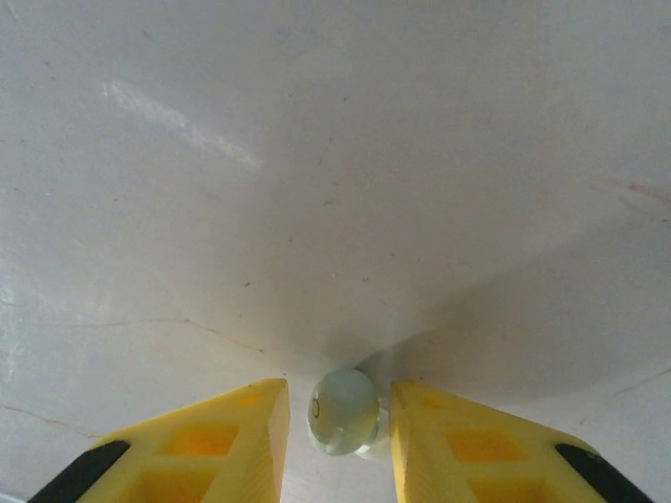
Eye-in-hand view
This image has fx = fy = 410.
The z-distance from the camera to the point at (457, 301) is 8.0 cm.
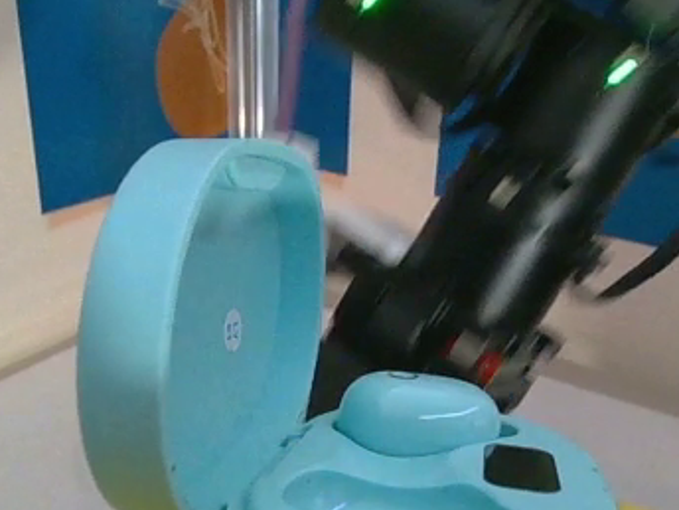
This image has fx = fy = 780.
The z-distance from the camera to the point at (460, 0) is 24.8 cm.
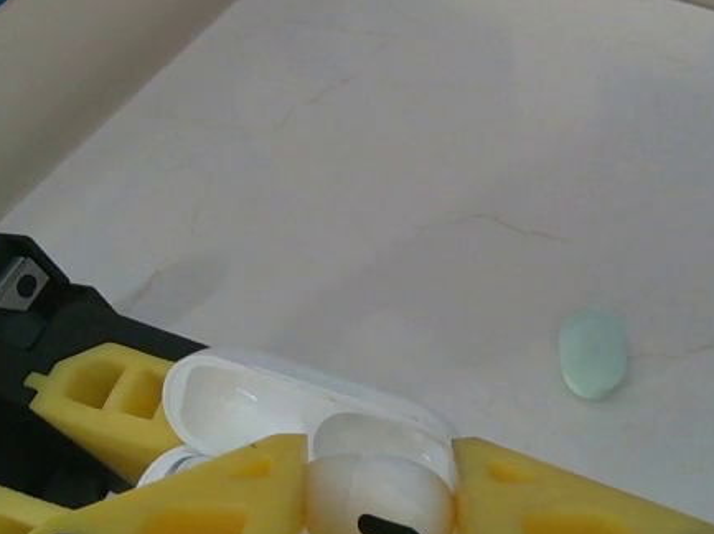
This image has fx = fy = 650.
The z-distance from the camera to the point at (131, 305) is 55.5 cm.
